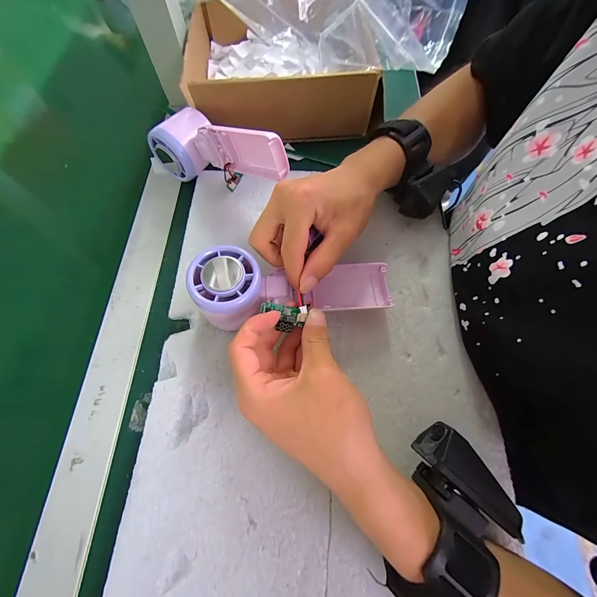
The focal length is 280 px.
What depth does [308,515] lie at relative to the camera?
19.9 cm

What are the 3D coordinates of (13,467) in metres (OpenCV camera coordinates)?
(-0.620, 0.368, 0.609)

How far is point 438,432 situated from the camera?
0.190 metres

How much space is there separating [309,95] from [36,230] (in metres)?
0.640

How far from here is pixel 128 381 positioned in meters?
0.244

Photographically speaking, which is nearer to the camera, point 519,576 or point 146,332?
point 519,576

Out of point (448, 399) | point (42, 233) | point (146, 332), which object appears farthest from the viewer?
point (42, 233)

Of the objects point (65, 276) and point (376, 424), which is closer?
point (376, 424)

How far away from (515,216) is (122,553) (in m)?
0.360

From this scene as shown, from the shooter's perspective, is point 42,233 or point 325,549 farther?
point 42,233

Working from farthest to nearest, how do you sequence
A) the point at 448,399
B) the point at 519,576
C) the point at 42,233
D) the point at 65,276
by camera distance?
the point at 65,276
the point at 42,233
the point at 448,399
the point at 519,576

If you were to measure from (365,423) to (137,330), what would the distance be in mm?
217

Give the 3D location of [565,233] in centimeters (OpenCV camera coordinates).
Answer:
(16.6, -4.1, 17.4)

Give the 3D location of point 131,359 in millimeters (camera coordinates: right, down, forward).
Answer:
(-149, 54, 251)

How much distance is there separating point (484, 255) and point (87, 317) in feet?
2.802

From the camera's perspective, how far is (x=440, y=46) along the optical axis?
385mm

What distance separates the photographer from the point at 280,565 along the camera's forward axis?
0.619 ft

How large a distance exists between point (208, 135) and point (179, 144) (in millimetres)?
37

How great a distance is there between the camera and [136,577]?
0.601 ft

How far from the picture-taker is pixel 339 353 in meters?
0.248

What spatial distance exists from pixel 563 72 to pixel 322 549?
0.354 metres

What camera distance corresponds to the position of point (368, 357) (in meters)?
0.245

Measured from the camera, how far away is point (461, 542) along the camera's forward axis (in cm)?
14.9
